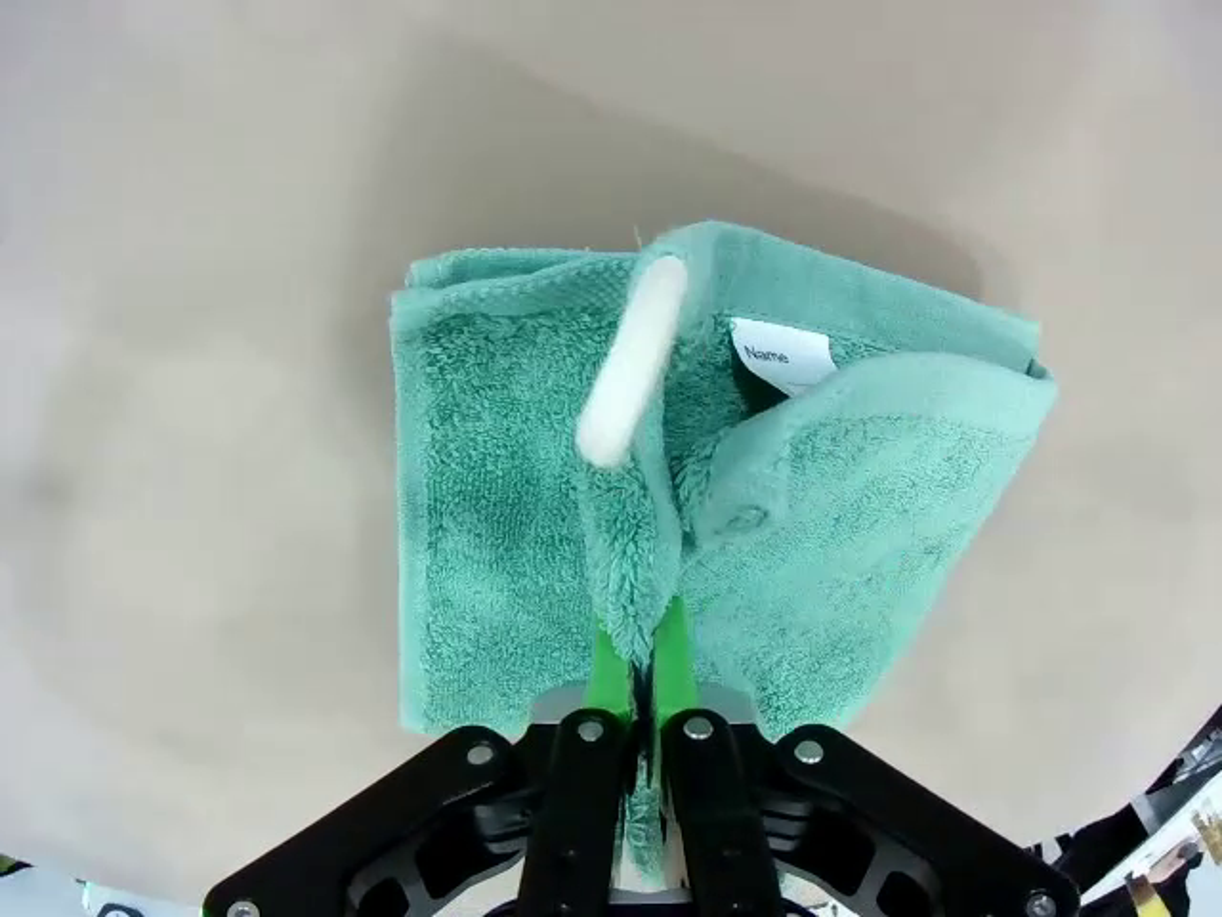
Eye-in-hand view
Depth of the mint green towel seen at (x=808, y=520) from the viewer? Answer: 0.17 meters.
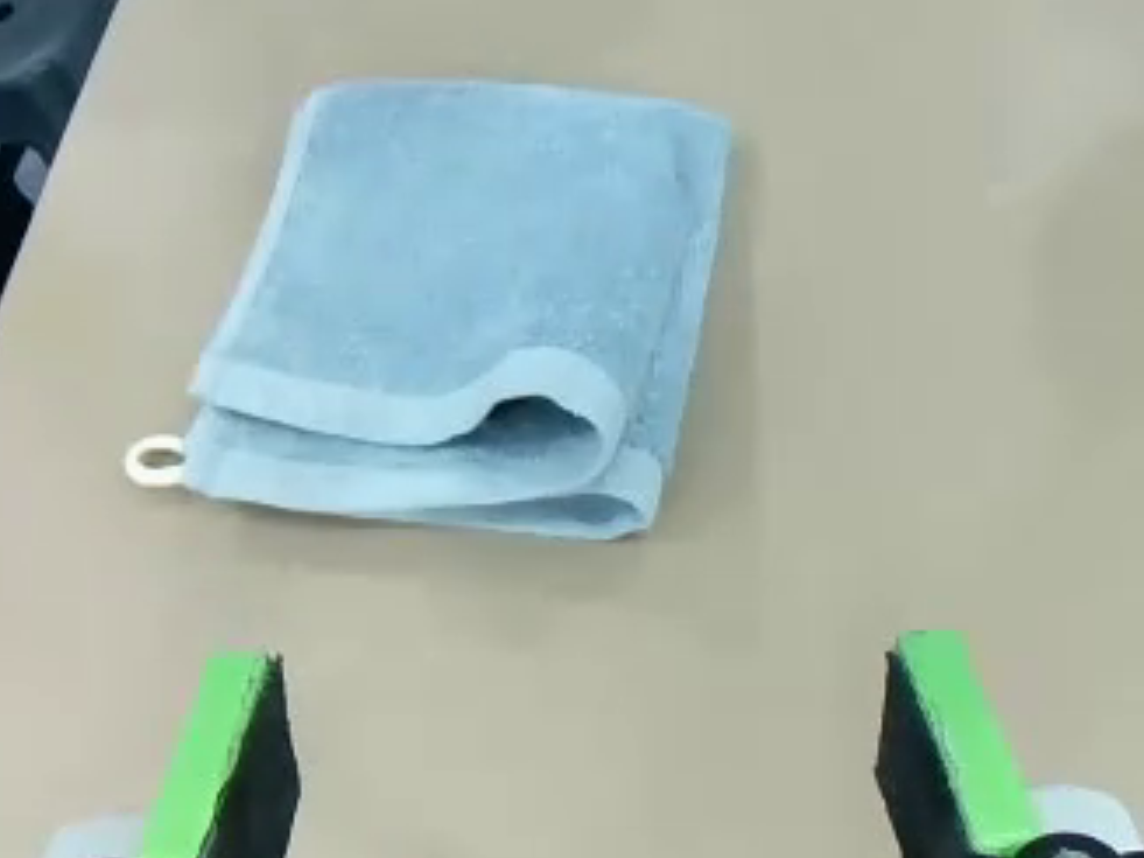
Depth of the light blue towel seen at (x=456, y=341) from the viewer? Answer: 0.45 meters.
